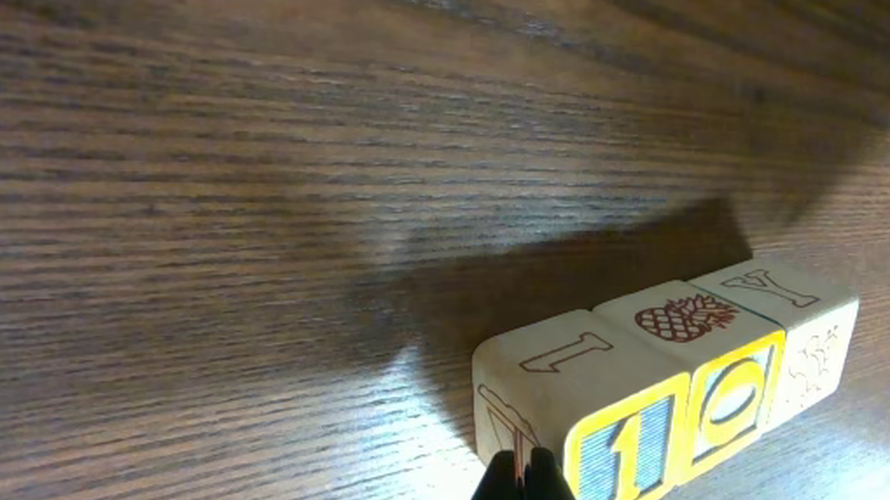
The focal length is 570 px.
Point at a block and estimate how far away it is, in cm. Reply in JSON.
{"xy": [579, 390], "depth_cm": 10.0}
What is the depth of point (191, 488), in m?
0.09
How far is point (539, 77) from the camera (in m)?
0.10
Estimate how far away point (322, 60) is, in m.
0.08
